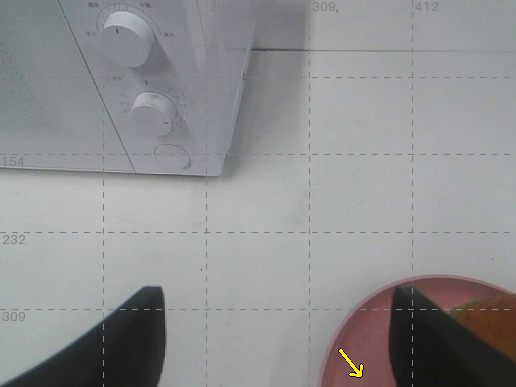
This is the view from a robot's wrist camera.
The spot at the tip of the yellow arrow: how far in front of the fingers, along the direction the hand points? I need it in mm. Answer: roughly 180 millimeters
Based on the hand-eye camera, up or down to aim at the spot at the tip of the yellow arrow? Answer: down
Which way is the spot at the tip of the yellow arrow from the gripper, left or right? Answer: right
